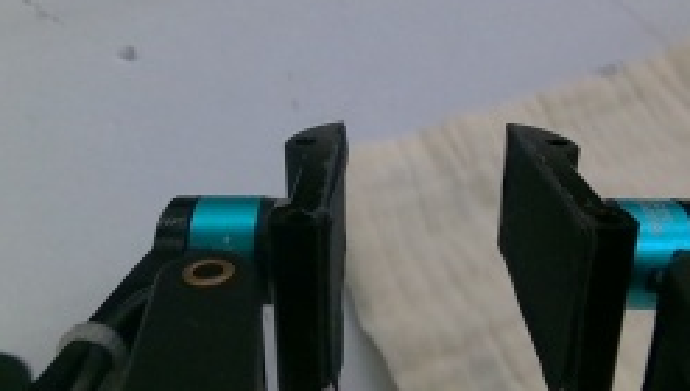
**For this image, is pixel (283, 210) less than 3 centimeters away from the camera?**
Nope

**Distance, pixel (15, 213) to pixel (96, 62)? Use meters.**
About 0.059 meters

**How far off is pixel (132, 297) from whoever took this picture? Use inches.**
About 3.0 inches

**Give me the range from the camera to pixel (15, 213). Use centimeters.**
About 16.6 centimeters

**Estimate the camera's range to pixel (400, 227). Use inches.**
About 7.0 inches

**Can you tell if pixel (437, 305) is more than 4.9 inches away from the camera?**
Yep

